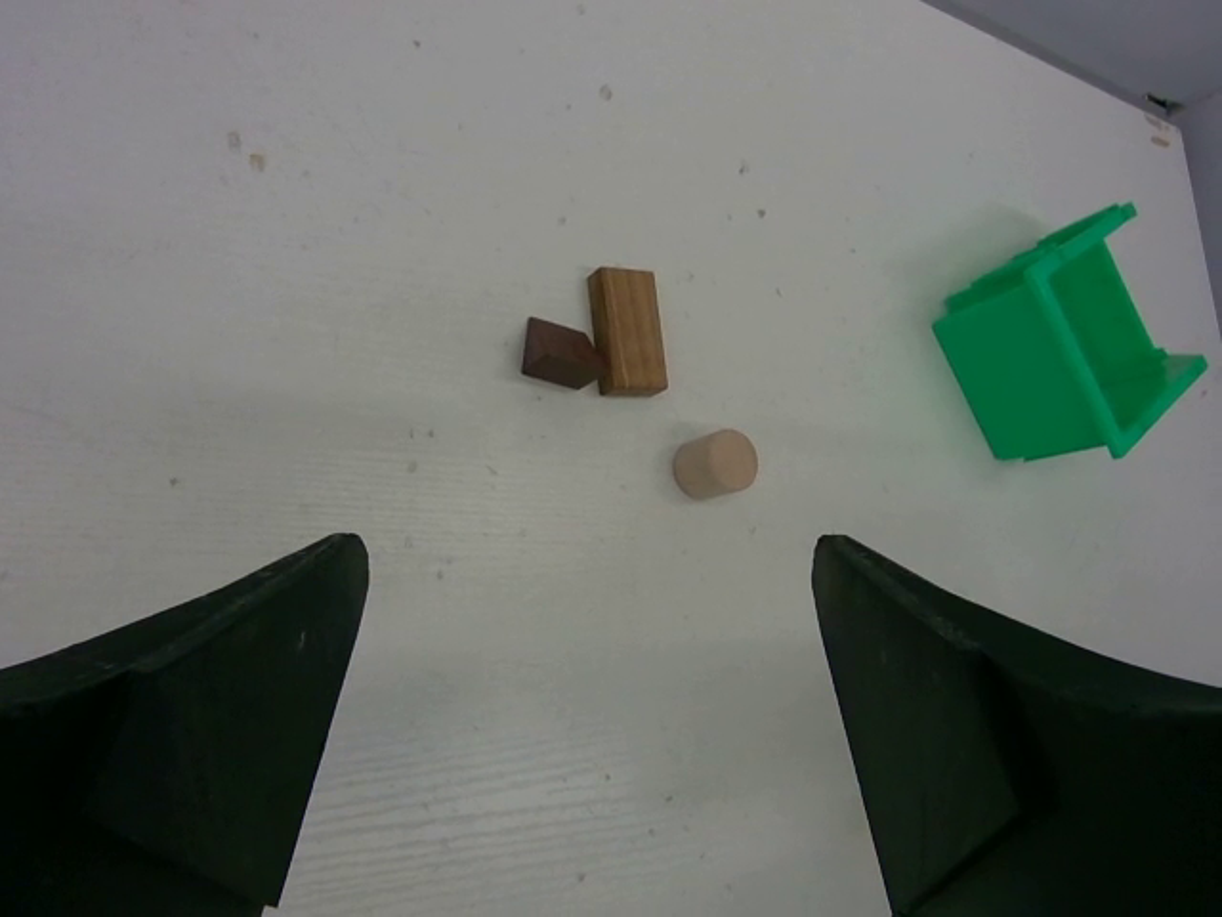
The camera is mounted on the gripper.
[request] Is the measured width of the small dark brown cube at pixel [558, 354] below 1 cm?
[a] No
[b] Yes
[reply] [a]
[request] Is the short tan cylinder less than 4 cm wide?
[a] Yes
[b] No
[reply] [a]
